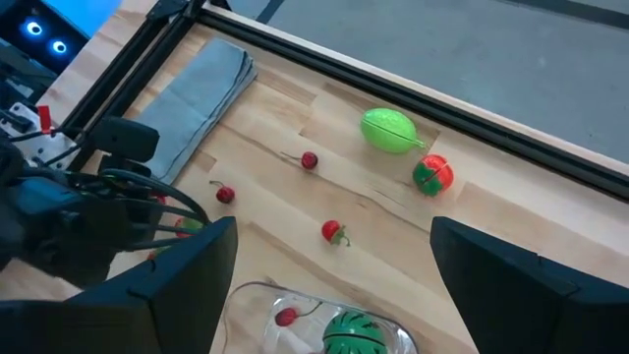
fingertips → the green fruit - 11 inches
